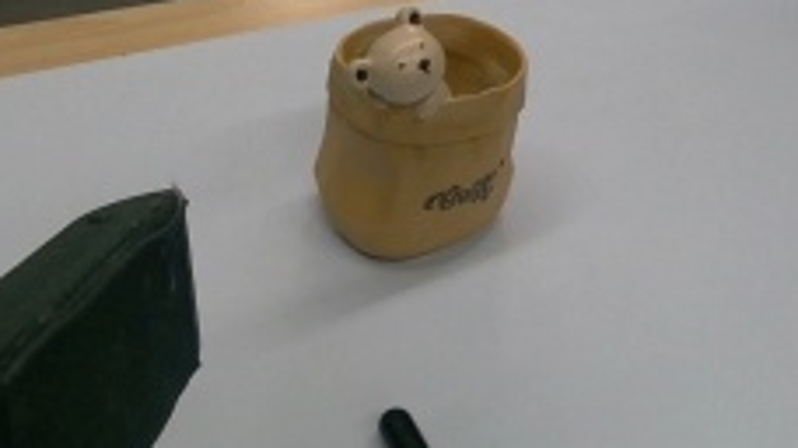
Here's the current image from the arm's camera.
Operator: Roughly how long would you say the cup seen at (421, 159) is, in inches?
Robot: Approx. 4.1in
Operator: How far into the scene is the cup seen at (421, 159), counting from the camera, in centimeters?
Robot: Approx. 28.7cm
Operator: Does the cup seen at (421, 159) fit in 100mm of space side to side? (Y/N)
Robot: Y
